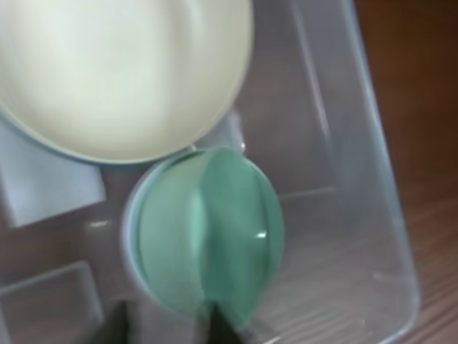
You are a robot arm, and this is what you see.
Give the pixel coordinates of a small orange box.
Not in frame
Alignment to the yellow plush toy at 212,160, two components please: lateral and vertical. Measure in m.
Can't see any yellow plush toy
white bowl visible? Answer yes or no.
Yes
